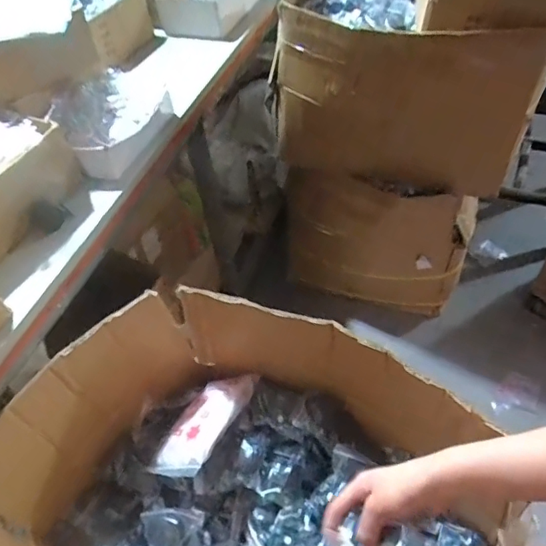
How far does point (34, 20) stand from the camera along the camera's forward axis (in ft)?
2.783

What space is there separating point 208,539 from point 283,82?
944 mm

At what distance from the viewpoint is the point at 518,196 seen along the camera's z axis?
1697 millimetres

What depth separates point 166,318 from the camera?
0.790m

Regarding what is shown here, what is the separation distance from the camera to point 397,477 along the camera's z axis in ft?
1.855

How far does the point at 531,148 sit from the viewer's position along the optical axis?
187.3 cm

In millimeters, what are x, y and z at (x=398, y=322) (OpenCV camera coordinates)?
(405, 160, 1675)

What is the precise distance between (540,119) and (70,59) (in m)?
1.274

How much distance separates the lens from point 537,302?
4.906 feet

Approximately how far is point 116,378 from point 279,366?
0.256 meters

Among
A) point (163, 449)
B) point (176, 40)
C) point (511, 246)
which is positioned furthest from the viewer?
point (511, 246)

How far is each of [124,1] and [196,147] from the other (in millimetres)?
371

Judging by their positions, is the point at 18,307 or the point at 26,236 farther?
the point at 26,236

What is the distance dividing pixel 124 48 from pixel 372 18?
0.588 m

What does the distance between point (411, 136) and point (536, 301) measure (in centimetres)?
61.6

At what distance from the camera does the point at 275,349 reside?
805mm

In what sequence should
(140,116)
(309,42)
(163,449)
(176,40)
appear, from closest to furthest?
(163,449) < (140,116) < (309,42) < (176,40)

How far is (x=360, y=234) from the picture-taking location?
1420 mm

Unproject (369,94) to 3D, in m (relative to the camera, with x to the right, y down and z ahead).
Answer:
(0.218, -0.402, 1.166)

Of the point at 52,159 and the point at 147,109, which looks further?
the point at 147,109

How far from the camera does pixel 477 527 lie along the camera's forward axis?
2.391ft

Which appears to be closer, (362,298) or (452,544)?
(452,544)

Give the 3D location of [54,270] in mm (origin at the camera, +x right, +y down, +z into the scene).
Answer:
(-325, -3, 771)
